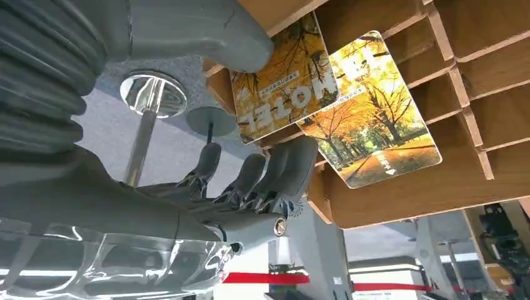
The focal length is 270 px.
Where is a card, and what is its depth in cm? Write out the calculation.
Position in the image: (370, 130)
Endpoints: (317, 140), (410, 94)
Apparent size = sqrt((410 - 317)^2 + (140 - 94)^2) = 104 px
True size ≈ 5.1 cm
Distance = focal length * true size / apparent size = 270 * 5.1 / 104 = 13.2 cm
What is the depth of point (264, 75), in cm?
13.8
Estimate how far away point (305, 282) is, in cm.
122.7
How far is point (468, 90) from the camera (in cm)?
12.4
